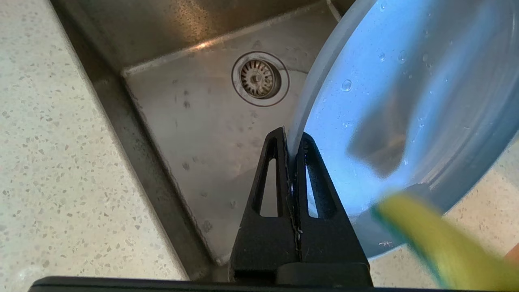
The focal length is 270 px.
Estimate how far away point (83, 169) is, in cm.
23.3
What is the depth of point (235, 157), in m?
0.493
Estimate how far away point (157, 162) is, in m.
0.438
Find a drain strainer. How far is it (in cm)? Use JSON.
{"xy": [260, 75], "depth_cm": 54.0}
